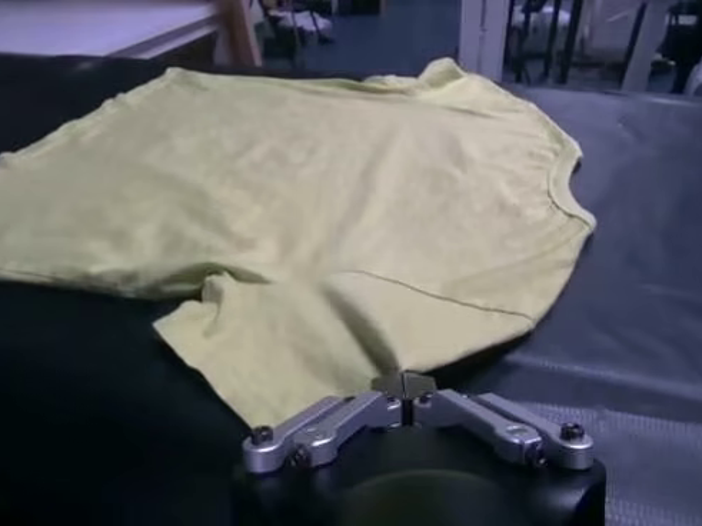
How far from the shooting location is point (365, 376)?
0.855 ft

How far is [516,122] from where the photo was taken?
1.669 ft

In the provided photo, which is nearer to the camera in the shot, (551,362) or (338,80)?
(551,362)

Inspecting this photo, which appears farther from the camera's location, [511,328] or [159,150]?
[159,150]

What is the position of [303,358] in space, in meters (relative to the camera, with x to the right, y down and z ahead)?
(-0.027, 0.055, 0.273)

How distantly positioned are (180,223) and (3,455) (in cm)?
19.8

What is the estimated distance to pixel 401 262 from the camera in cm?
33.5

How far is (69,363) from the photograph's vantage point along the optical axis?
0.954 feet

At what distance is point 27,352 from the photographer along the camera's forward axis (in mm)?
301

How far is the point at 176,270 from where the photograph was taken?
0.329 m

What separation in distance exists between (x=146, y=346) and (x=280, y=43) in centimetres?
381.3

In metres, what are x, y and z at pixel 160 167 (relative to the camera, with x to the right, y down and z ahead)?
(-0.187, -0.094, 0.477)

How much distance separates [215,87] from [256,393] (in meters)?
0.523

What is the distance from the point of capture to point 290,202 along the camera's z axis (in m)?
0.409

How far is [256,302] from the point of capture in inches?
12.03

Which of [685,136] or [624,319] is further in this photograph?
[685,136]

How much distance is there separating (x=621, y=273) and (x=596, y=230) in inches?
2.05
